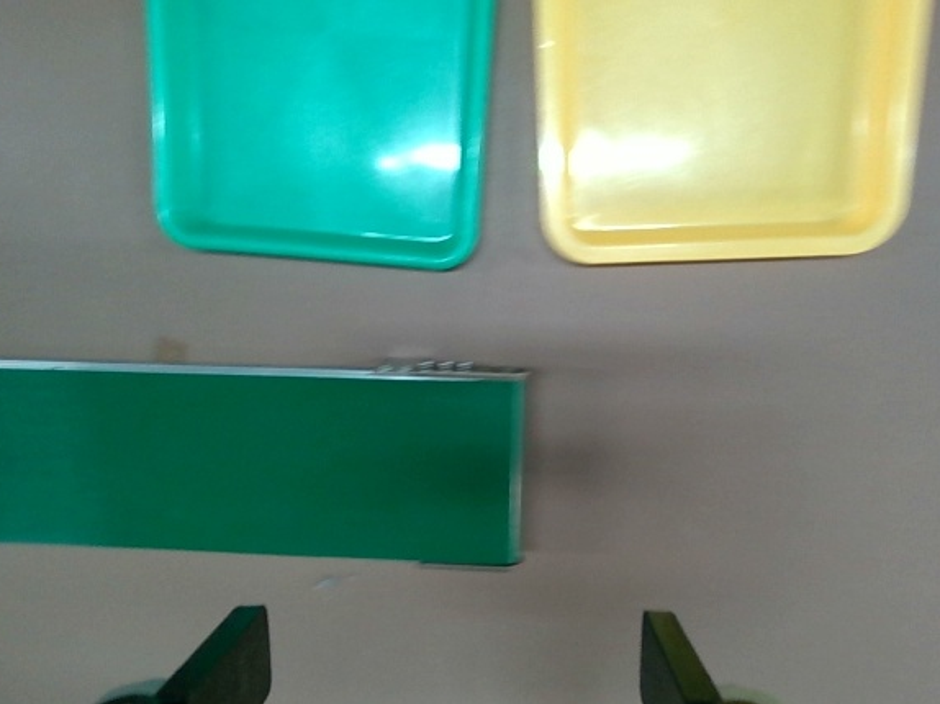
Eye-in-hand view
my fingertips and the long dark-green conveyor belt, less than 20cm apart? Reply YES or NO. NO
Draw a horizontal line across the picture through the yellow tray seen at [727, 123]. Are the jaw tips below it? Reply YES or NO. YES
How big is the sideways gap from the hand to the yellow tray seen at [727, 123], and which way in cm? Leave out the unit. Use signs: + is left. -18.4
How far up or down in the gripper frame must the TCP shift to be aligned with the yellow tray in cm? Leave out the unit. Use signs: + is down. -22.8
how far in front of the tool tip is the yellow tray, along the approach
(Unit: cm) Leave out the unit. 34.1
